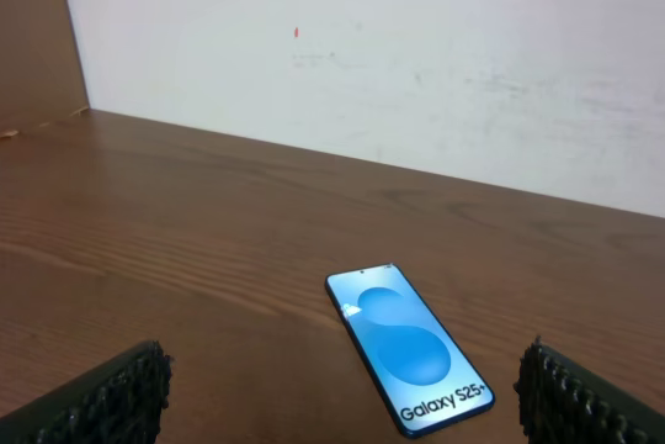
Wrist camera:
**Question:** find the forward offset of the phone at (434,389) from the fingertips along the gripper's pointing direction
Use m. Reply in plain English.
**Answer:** The fingertips would come level with the phone after a forward move of 0.127 m.

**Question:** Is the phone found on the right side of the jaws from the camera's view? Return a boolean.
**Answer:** True

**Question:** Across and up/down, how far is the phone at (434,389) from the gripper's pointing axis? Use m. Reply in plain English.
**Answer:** The sideways and vertical offset from the gripper's axis to the phone at (434,389) is 0.060 m right and 0.153 m down.

